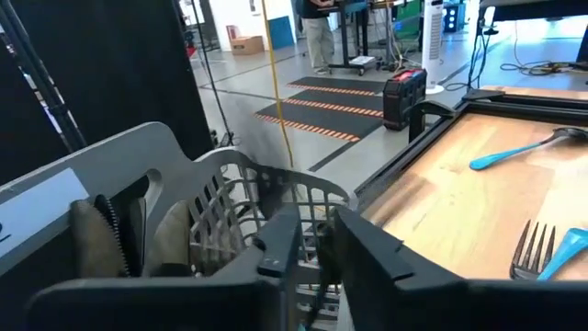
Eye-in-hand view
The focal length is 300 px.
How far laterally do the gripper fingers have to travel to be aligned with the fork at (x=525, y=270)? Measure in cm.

It comes to 19.1 cm right.

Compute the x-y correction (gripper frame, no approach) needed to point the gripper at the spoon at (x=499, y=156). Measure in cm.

You'd move 27.4 cm right and 7.1 cm down.

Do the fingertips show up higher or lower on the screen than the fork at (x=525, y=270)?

In the 2D image, the fingertips appear higher than the fork at (x=525, y=270).

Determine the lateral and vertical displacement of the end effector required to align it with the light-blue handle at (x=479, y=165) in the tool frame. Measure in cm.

You'd move 24.1 cm right and 7.9 cm down.

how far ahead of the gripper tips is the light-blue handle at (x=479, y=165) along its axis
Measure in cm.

29.0 cm or so.

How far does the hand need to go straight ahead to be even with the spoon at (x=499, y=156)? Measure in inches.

11.8 in in the pointing direction.

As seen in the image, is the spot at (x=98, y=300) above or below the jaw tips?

In the image, the spot at (x=98, y=300) is below the jaw tips.

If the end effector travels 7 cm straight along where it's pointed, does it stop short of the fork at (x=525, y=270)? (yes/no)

yes

